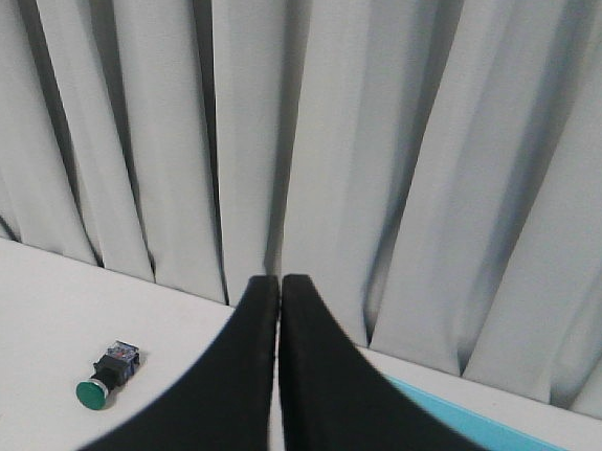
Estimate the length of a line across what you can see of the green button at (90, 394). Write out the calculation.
Real size ≈ 3.5 cm
Endpoints: (77, 388), (104, 401)
Apparent size = sqrt((104 - 77)^2 + (401 - 388)^2) = 30 px
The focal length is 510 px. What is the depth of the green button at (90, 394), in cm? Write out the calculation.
Distance from the camera = focal length * real size / apparent size = 510 * 3.5 / 30 = 59.5 cm
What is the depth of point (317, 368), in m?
0.08
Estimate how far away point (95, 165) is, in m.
0.67
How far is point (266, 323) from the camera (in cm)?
9.0
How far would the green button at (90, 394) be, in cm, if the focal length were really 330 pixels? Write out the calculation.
Distance from the camera = focal length * real size / apparent size = 330 * 3.5 / 30 = 38.5 cm
